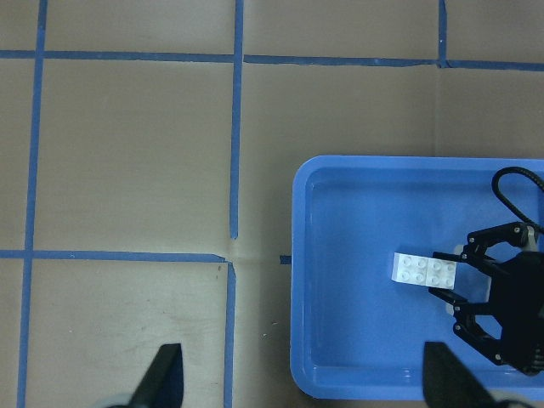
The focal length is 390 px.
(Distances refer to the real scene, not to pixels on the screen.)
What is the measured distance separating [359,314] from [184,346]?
0.207 metres

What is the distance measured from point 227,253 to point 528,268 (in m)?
0.302

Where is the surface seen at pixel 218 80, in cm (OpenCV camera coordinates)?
(-6.7, -15.1, 47.5)

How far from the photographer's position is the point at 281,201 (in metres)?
0.468

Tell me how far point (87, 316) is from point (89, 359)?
0.049 metres

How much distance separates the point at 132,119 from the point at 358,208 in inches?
11.43

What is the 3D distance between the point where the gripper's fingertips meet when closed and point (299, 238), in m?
0.275

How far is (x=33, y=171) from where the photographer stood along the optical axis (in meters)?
0.471

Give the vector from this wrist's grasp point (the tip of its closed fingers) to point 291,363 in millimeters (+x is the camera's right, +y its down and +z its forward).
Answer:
(7, 114, 269)

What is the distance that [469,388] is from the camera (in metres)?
0.112

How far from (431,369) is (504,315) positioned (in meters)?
0.266

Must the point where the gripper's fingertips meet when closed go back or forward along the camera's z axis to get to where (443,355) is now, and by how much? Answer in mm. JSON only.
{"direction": "back", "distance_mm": 29}

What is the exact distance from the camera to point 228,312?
0.461 metres

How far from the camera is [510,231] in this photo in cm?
37.9

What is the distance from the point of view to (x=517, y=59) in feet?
1.558

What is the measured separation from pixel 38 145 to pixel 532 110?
594 mm

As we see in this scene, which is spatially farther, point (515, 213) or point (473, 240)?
point (515, 213)

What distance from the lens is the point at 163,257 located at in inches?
18.31

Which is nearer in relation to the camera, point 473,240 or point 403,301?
point 473,240

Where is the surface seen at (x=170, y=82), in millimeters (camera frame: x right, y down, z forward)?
(-125, -148, 475)

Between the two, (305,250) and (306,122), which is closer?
(305,250)

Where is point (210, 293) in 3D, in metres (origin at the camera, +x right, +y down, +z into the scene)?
(-0.075, 0.103, 0.462)

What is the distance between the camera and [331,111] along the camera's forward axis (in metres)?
0.473

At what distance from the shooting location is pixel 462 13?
1.570ft

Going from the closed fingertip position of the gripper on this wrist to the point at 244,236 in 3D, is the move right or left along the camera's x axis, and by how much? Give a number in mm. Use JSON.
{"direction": "left", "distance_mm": 48}
